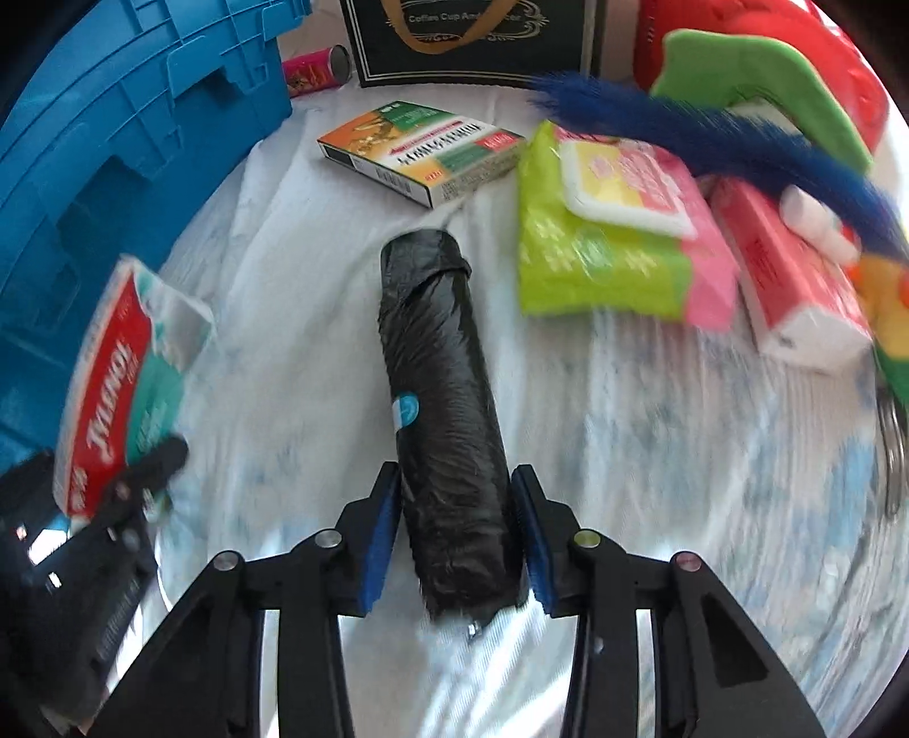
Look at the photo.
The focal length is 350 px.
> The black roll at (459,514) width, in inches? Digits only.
1.3
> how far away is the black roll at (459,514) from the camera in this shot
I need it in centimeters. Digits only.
9.4
